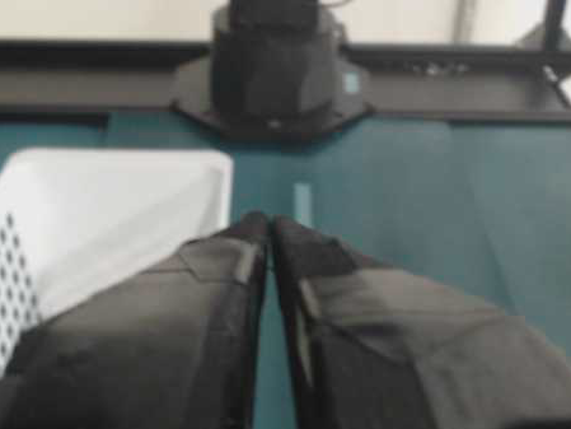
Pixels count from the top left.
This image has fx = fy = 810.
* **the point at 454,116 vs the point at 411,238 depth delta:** 15.5 centimetres.
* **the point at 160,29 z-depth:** 138.5 centimetres.
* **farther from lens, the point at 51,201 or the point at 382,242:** The point at 382,242.
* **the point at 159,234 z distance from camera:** 53.4 centimetres.
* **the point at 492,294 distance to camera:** 58.8 centimetres.
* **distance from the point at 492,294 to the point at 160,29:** 95.4 centimetres.
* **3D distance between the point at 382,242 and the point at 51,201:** 26.0 centimetres.
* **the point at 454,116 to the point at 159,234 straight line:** 38.0 centimetres.
